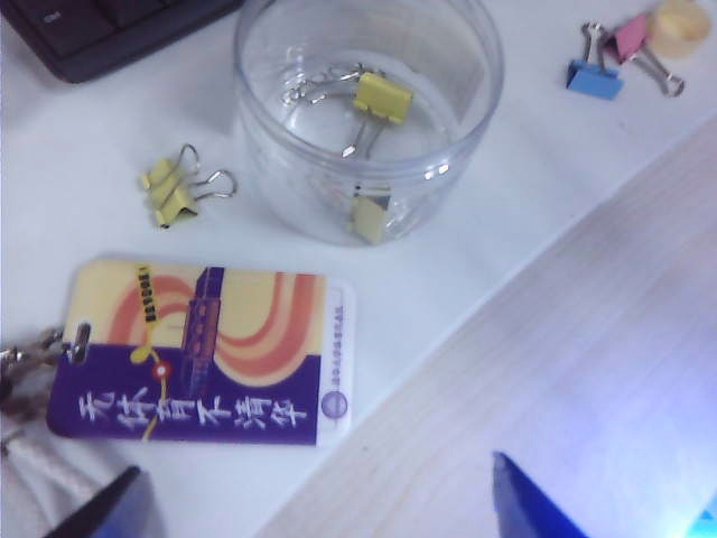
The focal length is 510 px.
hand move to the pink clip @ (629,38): right: 14.8 centimeters, up: 5.5 centimeters, forward: 24.0 centimeters
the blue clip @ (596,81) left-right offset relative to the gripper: right: 12.6 centimeters
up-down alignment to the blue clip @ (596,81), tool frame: up: 3.6 centimeters
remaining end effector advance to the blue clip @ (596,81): 21.7 centimeters
